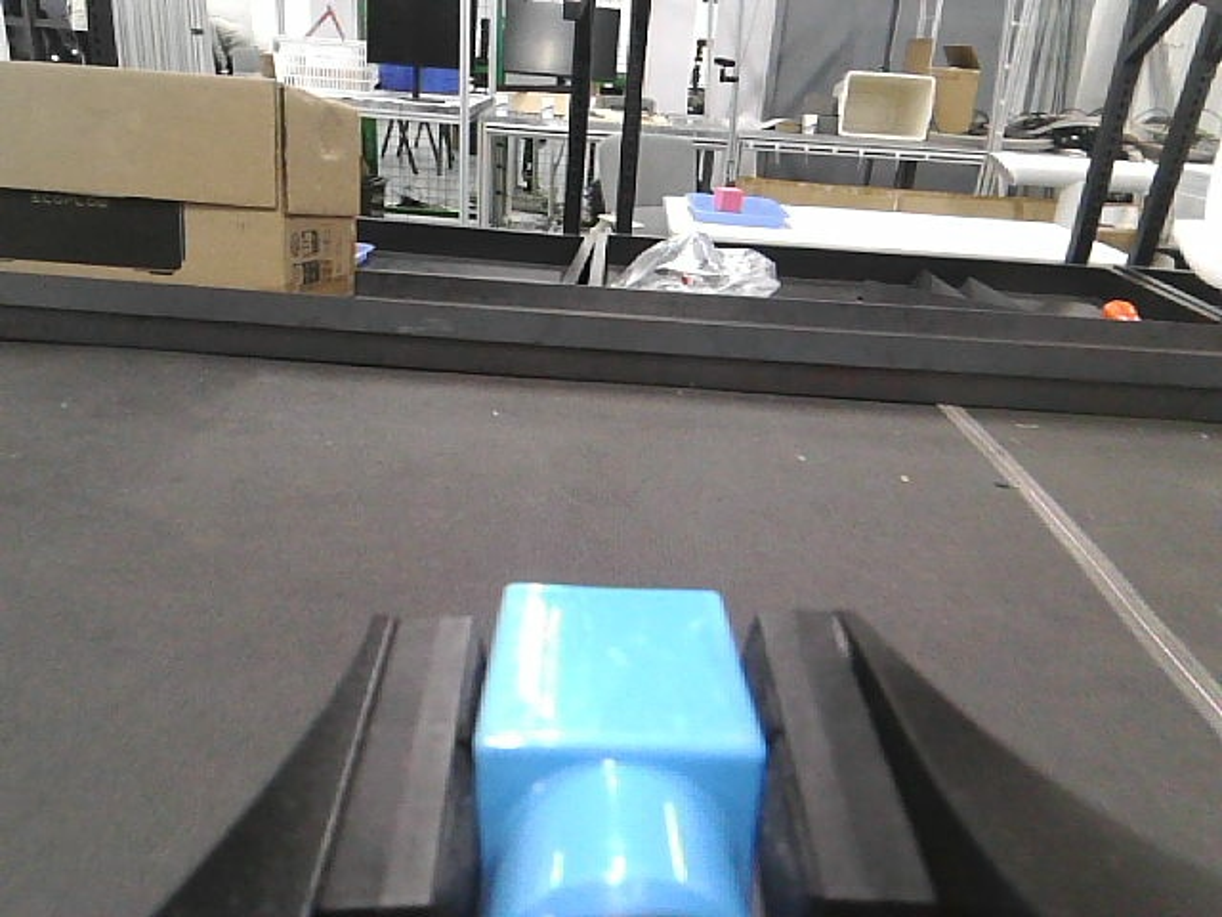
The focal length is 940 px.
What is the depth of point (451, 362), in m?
1.052
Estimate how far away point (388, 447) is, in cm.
86.3
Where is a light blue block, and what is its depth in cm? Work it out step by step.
Pixel: (611, 688)
Edge pixels: (474, 749), (764, 749)
Size in pixels = 764 - 474 = 290 px
Physical size ≈ 2.7 cm
Distance from the camera = focal length · physical size / size in pixels = 940 · 2.7 / 290 = 8.8 cm
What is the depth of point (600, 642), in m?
0.104
